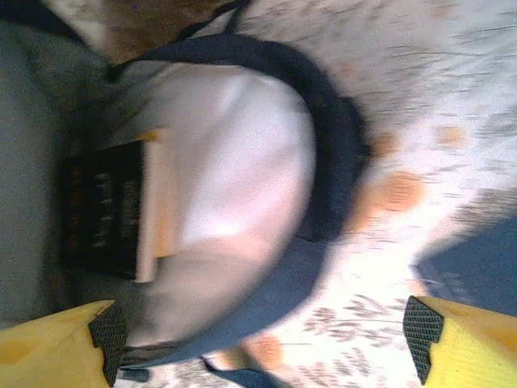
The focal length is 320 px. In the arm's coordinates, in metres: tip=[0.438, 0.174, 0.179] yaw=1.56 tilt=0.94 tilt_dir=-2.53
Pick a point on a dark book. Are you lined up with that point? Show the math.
Dark book: at (472, 272)
Where the gripper would land if lowered vertically: (410, 294)
Error right in the picture ≈ 0.040 m
Error up in the picture ≈ 0.013 m
Picture right, in the arm's axes = (cos(yaw), sin(yaw)) = (cos(1.56), sin(1.56)) = (0.011, 1.000)
Picture up, in the arm's axes = (-sin(yaw), cos(yaw)) = (-1.000, 0.011)
Move = error right * picture right + error up * picture up = 0.040 * (0.011, 1.000) + 0.013 * (-1.000, 0.011) = (-0.013, 0.040) m
New position = tip + move = (0.438, 0.174) + (-0.013, 0.040) = (0.425, 0.214) m
Distance to move = sqrt((-0.013)^2 + 0.040^2) = 0.042 m
Lined up (within 0.02 m)? 0.042 >= 0.02, so no
